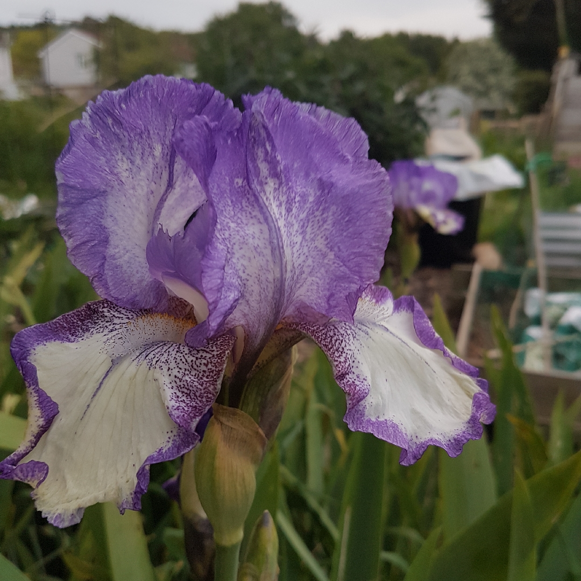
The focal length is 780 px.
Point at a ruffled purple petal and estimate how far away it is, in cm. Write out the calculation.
Location: (289, 219)
Opposite edges: (252, 359), (312, 106)
Apparent size = sqrt((312 - 252)^2 + (359 - 106)^2) = 260 px
Real size: about 7.9 cm
Depth = focal length * real size / apparent size = 780 * 7.9 / 260 = 23.7 cm
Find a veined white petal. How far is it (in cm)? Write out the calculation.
Location: (402, 377)
Opposite edges: (331, 321), (466, 440)
Apparent size = sqrt((466 - 331)^2 + (440 - 321)^2) = 180 px
Real size: about 5.6 cm
Depth = focal length * real size / apparent size = 780 * 5.6 / 180 = 24.3 cm
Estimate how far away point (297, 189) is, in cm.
23.8
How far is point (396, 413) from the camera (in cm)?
23.8
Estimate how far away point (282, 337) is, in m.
0.247
